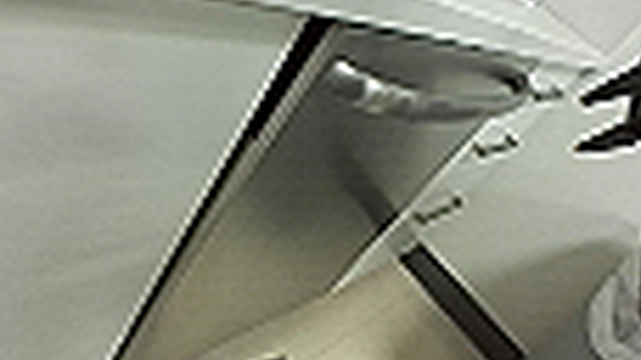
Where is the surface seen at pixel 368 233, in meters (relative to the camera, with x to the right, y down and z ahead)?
(0.102, 0.113, 1.079)

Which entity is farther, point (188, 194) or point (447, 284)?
point (447, 284)

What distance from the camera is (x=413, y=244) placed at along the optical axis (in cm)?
160.0

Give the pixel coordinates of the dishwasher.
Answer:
(351, 182)

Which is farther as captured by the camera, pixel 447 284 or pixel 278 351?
pixel 447 284

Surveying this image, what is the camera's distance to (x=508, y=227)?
1.446 meters

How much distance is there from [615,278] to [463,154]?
426mm

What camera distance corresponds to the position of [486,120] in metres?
0.967

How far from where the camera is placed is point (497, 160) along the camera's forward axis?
1.390 metres

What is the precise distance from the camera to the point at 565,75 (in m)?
1.151

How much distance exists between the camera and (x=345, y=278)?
1.304 meters

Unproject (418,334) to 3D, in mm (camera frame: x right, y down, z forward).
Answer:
(293, 458, 1505)

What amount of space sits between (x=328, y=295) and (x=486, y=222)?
0.508 meters

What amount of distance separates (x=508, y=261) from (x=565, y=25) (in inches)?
26.63

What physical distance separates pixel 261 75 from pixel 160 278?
32.6 centimetres

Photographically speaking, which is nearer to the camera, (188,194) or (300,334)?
(188,194)

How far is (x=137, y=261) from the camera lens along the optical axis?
557 millimetres

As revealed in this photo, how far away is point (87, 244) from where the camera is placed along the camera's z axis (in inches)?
19.19
